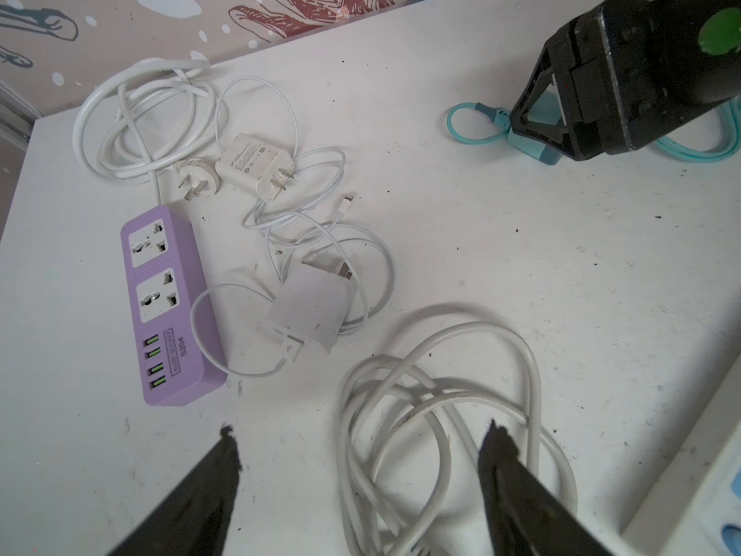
Question: If the image were rotated by four quarter turns, would the white charger sit on the left or right?
Answer: Left

Question: If this photo were printed mirror-reversed across a two-page spread, which page would the purple strip be on, right or left?
Answer: Right

Question: Taking x to grow rightward, would the offset dx = x_object - x_centre for the purple strip be positive or negative?
Answer: Negative

Question: If the hand sits mid-frame, which side of it, right or left, has less room to spare because of the white charger?
Answer: Left

